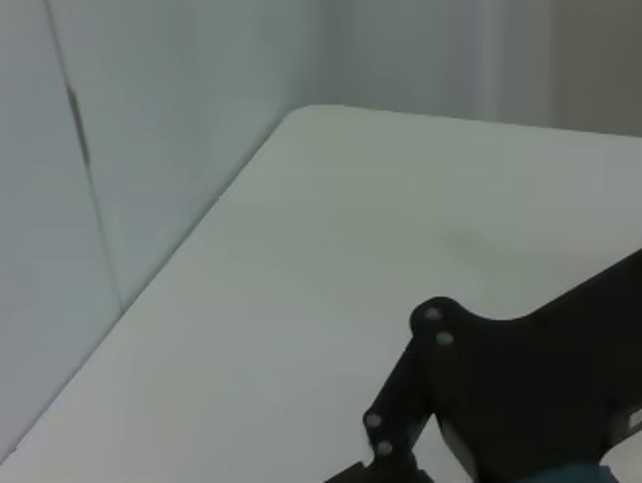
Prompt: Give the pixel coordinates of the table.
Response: <245, 315>

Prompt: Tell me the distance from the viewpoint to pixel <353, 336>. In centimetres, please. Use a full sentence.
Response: Along the camera's viewing axis, pixel <353, 336> is 65.1 cm out.

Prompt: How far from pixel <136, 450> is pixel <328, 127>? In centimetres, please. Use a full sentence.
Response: The 3D distance between pixel <328, 127> and pixel <136, 450> comes to 32.2 cm.

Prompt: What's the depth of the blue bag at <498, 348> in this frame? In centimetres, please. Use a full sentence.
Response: No blue bag in view, so I can't say.

